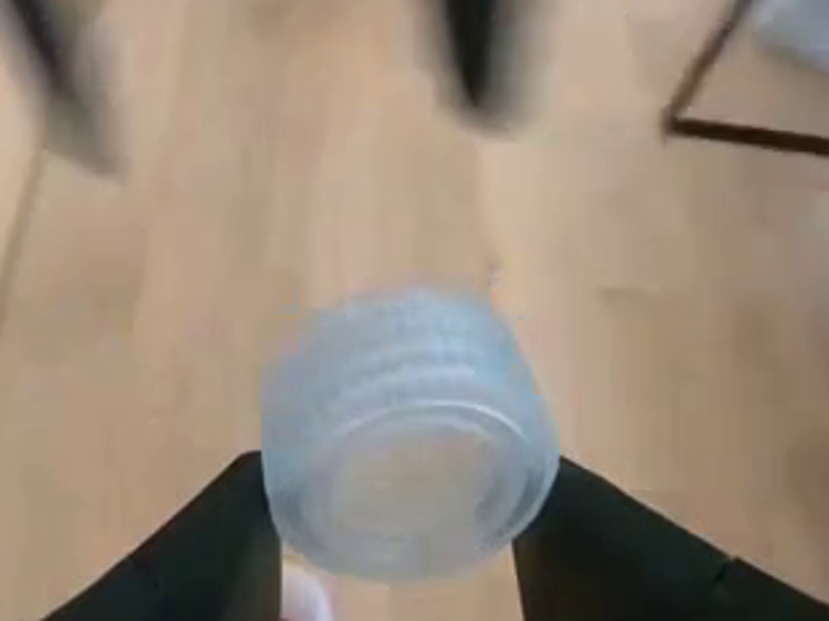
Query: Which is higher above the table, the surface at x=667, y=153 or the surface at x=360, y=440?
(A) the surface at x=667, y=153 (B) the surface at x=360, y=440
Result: B
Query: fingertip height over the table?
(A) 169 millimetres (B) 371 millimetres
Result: A
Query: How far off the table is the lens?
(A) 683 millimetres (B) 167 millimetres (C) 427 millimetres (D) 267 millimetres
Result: D
